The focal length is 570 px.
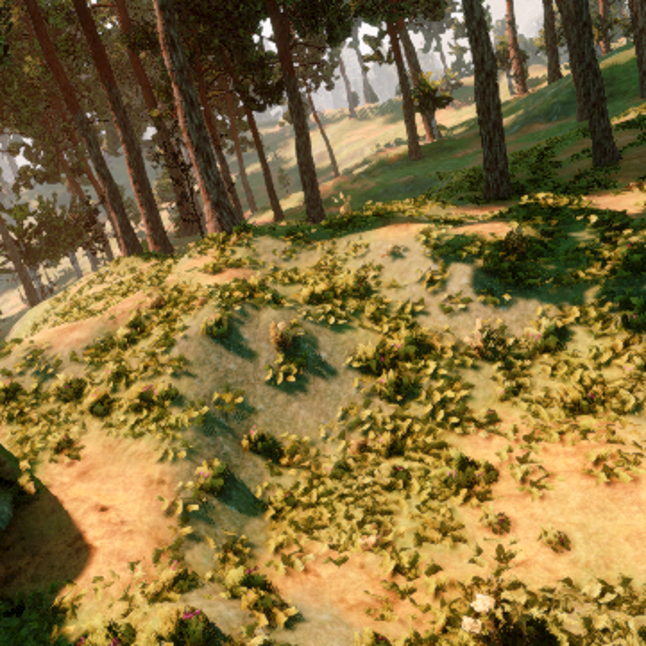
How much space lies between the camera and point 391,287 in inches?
581

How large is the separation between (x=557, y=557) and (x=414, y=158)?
40.7m

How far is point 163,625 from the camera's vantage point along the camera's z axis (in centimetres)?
700

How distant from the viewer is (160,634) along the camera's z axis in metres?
7.23

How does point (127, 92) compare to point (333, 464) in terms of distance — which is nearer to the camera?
point (333, 464)

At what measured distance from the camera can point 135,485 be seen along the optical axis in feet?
33.6

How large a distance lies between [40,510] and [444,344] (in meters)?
8.86

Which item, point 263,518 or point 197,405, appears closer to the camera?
point 263,518

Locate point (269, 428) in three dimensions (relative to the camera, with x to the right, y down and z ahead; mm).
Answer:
(-1204, 2154, 12199)

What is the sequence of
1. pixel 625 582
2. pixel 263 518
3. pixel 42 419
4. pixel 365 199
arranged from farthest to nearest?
1. pixel 365 199
2. pixel 42 419
3. pixel 263 518
4. pixel 625 582

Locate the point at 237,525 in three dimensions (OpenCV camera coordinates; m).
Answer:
(-1.54, 3.40, 10.06)

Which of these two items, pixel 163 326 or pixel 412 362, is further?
pixel 163 326

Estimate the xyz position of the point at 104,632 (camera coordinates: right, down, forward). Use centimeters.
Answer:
(-283, 392, 739)

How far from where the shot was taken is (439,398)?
1218 cm

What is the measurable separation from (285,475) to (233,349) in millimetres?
3165

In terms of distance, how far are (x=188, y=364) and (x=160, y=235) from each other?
2306 centimetres

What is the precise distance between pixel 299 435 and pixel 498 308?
5.26 m

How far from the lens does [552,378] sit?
12084 millimetres

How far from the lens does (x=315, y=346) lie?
13362 mm

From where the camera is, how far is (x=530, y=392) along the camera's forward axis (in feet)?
39.5

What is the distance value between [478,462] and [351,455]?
2340mm

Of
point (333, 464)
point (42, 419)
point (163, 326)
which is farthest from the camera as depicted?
point (163, 326)

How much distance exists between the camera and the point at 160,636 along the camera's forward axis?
7087 mm
